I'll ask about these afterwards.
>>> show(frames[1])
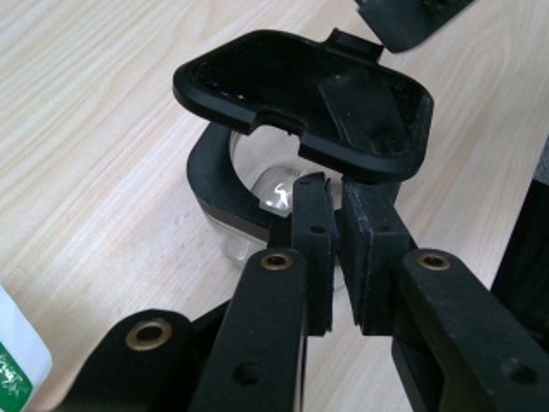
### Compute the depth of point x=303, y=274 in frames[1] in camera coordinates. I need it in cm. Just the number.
7.1

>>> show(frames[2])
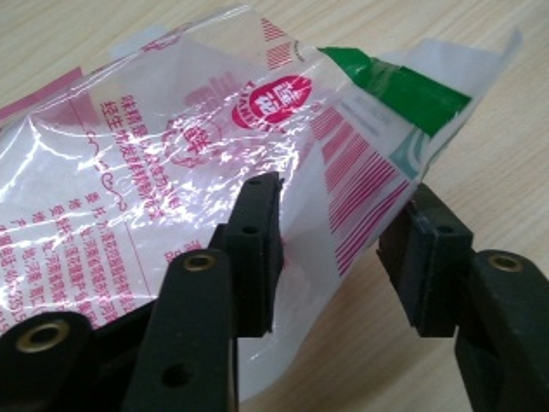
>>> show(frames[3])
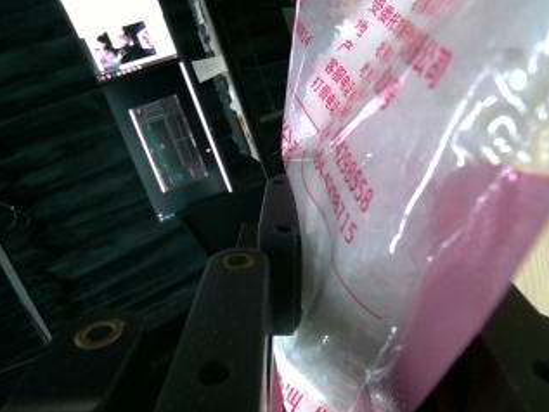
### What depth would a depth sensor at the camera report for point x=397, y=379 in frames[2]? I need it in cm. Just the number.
10.9

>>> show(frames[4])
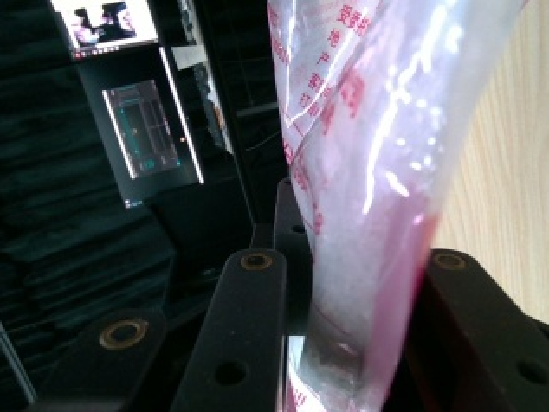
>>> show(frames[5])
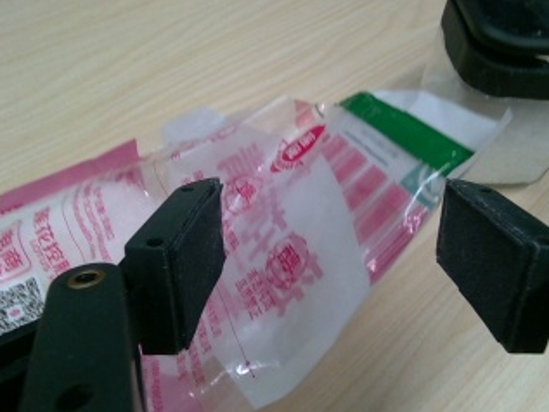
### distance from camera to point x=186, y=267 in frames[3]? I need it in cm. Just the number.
243.6

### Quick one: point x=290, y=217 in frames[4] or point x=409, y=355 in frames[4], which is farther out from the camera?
point x=290, y=217 in frames[4]

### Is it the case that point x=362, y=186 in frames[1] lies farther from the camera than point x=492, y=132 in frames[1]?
No

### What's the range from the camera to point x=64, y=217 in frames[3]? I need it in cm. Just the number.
236.4

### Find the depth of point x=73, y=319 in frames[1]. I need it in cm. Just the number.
19.5

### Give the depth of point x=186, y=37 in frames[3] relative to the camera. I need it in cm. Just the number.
169.2

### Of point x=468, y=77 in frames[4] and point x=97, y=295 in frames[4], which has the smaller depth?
point x=468, y=77 in frames[4]

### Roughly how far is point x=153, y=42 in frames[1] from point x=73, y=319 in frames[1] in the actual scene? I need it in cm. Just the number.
19.1

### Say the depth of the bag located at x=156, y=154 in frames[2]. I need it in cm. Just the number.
11.3

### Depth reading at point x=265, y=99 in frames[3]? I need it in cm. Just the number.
192.8

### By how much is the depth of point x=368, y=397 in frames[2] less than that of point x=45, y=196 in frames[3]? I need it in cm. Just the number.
222.5

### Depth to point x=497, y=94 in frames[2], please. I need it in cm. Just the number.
13.9

